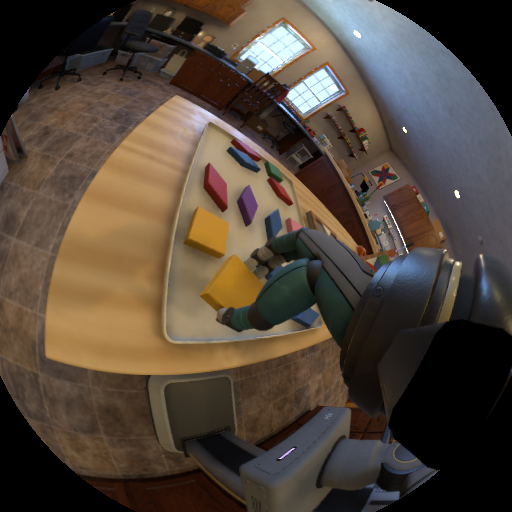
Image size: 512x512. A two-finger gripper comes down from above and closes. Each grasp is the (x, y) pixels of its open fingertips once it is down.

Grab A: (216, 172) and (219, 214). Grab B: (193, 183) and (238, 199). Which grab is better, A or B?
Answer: A

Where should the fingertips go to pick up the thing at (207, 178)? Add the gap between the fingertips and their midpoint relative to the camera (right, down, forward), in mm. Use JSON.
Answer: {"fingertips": [[192, 181], [231, 193]], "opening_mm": 75, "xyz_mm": [-68, -109, 250]}

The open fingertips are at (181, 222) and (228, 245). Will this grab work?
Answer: Yes

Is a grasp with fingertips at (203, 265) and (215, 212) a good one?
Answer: Yes

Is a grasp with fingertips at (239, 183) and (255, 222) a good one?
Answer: Yes

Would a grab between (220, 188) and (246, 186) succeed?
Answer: No

